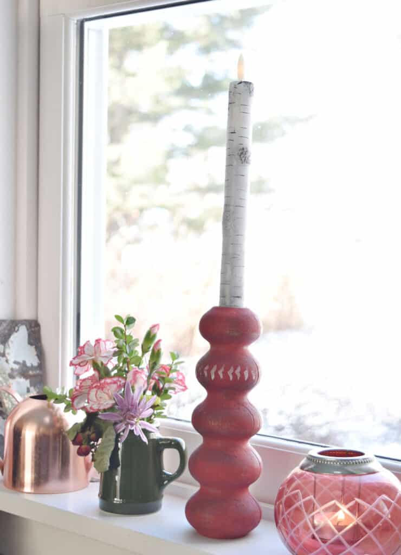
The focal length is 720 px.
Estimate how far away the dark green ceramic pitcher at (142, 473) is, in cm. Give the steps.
Endpoints: (100, 474), (181, 474)
True size ≈ 10.5 cm
Apparent size = 181 − 100 = 81 px
Distance = focal length × true size ÷ apparent size = 720 × 10.5 ÷ 81 = 93.3 cm
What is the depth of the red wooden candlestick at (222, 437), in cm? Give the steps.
Endpoints: (229, 307), (221, 539)
True size ≈ 27.4 cm
Apparent size = √((229 − 221)² + (539 − 307)²) = 232 px
Distance = focal length × true size ÷ apparent size = 720 × 27.4 ÷ 232 = 85.0 cm
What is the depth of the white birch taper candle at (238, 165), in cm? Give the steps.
Endpoints: (241, 54), (230, 308)
True size ≈ 30.2 cm
Apparent size = √((241 − 230)² + (308 − 54)²) = 254 px
Distance = focal length × true size ÷ apparent size = 720 × 30.2 ÷ 254 = 85.6 cm
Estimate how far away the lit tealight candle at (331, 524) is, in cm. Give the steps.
Endpoints: (313, 523), (355, 523)
True size ≈ 4.3 cm
Apparent size = 355 − 313 = 42 px
Distance = focal length × true size ÷ apparent size = 720 × 4.3 ÷ 42 = 73.7 cm
